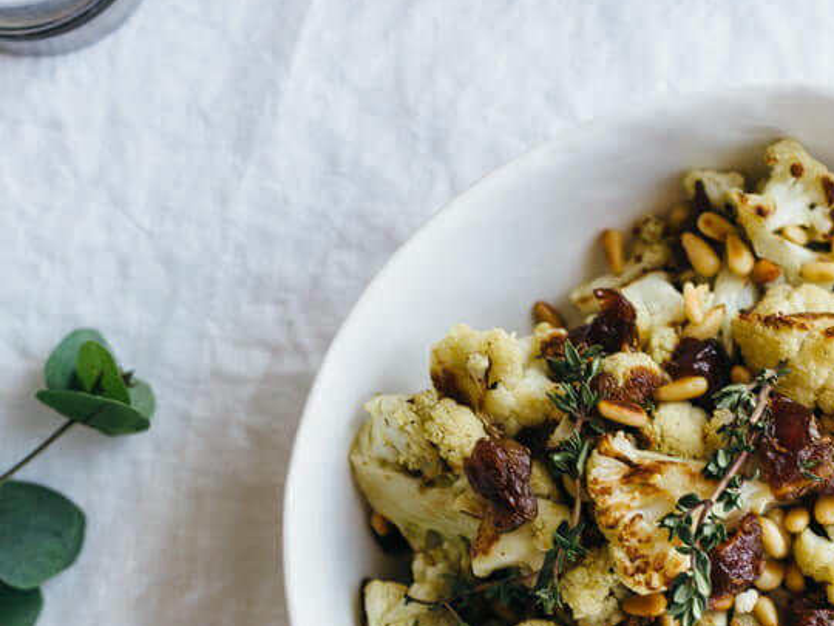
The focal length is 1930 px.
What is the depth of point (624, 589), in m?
0.473
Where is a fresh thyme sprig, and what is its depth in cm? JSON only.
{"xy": [723, 500], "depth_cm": 46.0}
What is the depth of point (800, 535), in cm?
47.5
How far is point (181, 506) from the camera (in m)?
0.570
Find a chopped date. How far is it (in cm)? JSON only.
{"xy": [504, 481], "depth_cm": 46.0}
